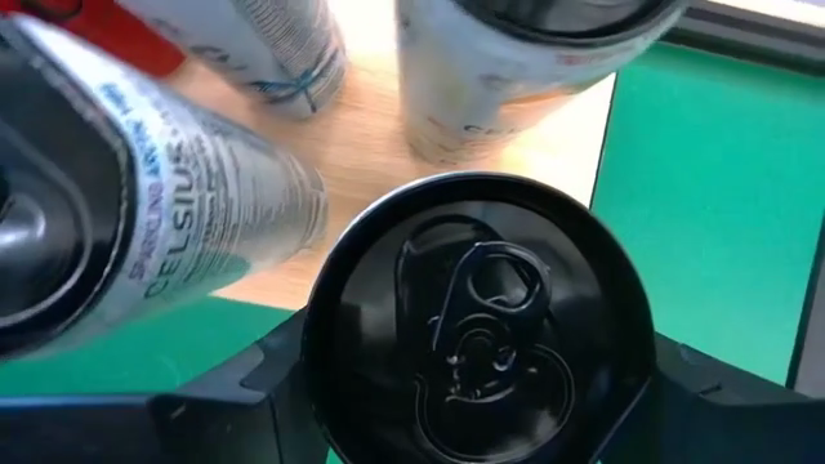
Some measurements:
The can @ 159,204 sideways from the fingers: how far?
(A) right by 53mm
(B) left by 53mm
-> (B)
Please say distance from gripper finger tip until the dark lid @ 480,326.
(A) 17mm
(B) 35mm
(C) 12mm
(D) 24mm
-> (B)
